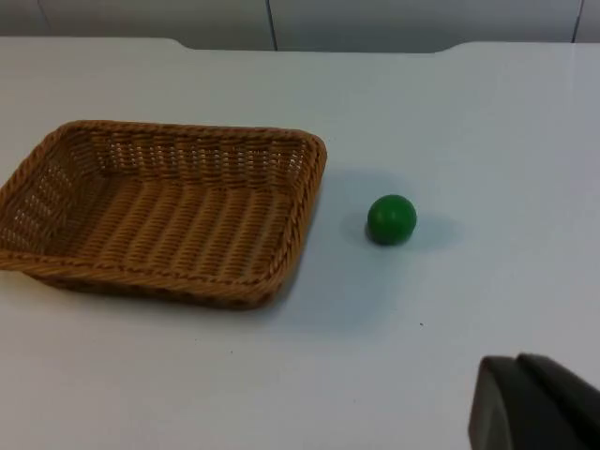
> Depth estimate for the ball located at x=391, y=220, please.
0.495m
> Estimate the camera's range to the basket located at x=188, y=129.
0.574m
> Pick the nearer of point x=76, y=221 and point x=202, y=279.
point x=202, y=279
> For this photo, is point x=474, y=356 or point x=407, y=239 closer to the camera?
point x=474, y=356
> I want to know how far point x=202, y=279 is from point x=76, y=221.
0.217m
> please estimate depth for point x=71, y=340
0.490m
> Tell me the distance between the camera and point x=194, y=306.
0.499m
